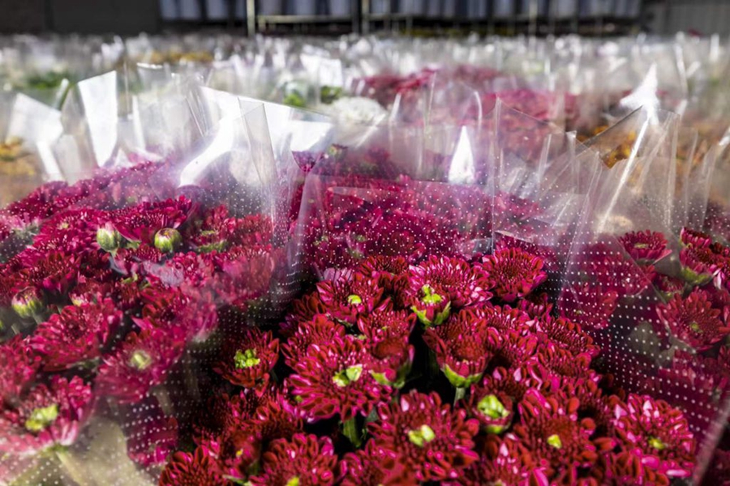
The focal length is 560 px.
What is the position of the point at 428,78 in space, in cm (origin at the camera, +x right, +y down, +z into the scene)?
(19, -50, 171)

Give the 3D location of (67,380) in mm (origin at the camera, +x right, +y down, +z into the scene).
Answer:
(-232, 107, 437)

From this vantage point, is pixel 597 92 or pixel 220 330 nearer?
pixel 220 330

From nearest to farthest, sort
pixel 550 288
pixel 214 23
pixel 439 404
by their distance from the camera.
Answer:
1. pixel 439 404
2. pixel 550 288
3. pixel 214 23

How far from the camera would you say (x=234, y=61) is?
6.38 ft

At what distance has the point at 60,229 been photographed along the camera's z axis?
0.63m

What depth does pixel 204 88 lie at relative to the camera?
0.79m

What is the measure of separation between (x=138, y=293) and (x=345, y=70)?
1.52 m

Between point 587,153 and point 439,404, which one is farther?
point 587,153

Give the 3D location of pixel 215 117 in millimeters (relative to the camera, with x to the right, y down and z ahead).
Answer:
(-207, -174, 775)

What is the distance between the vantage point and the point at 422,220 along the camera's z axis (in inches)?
26.7

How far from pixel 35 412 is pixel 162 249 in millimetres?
208

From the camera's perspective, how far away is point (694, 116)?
4.77 feet

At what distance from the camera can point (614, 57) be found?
2.28 meters

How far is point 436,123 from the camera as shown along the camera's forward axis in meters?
1.23

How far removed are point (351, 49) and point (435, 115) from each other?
144cm

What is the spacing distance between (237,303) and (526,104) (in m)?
1.17

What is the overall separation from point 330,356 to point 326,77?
151 centimetres

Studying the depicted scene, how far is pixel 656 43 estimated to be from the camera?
2.84 meters

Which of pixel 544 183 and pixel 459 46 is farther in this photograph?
pixel 459 46

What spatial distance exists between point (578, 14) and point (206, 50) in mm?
4574

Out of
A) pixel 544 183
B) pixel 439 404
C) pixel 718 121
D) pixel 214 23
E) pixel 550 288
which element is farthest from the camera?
pixel 214 23

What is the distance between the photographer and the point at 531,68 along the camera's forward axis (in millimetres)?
2189
